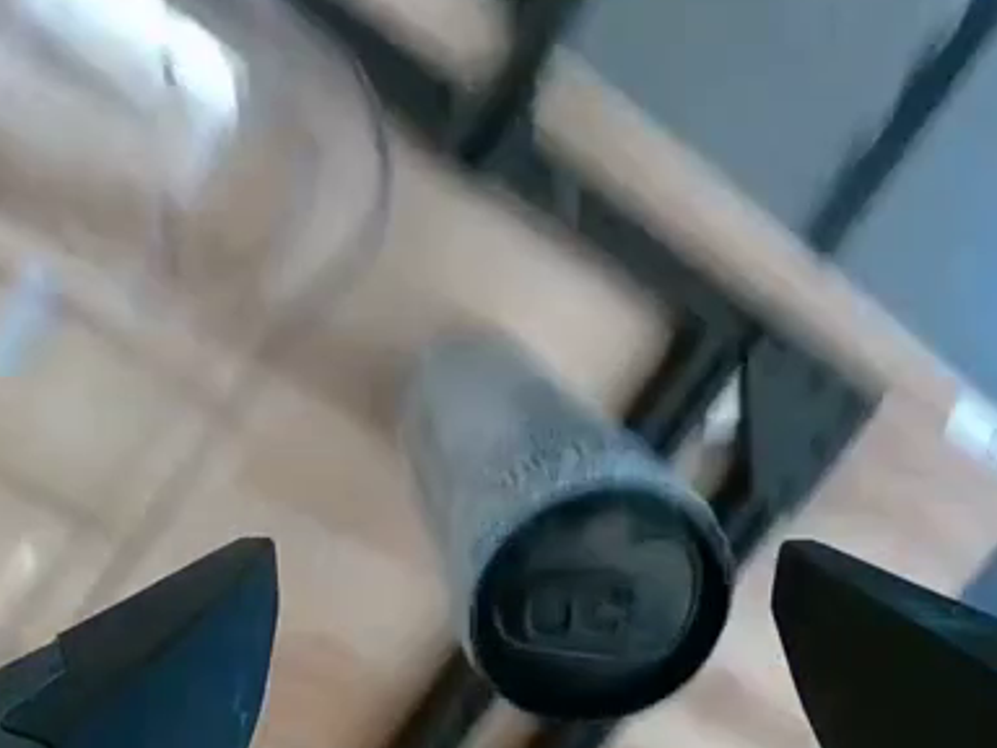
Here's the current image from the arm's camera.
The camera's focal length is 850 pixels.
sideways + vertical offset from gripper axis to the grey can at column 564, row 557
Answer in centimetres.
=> 1.2 centimetres to the right, then 2.4 centimetres down.
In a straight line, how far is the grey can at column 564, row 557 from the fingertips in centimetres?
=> 5.4 centimetres.
